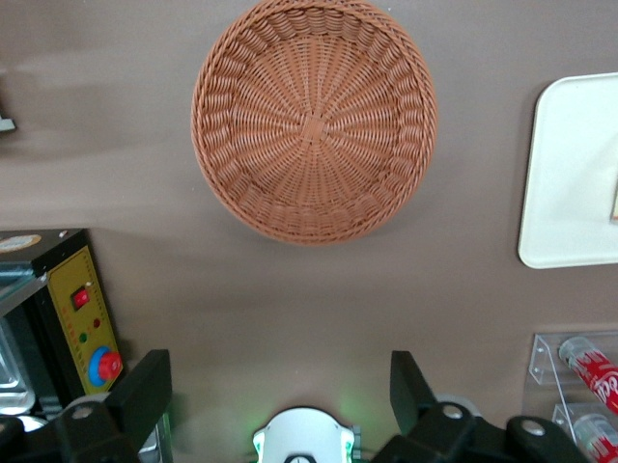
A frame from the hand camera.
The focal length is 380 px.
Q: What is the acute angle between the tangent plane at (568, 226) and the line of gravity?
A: 90°
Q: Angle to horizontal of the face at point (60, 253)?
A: 89°
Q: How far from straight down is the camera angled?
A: 21°
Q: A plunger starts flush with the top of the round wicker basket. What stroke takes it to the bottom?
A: 4.7 centimeters
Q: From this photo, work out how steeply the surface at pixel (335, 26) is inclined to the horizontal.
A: 62°
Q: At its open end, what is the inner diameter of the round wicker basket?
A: 27.4 centimeters
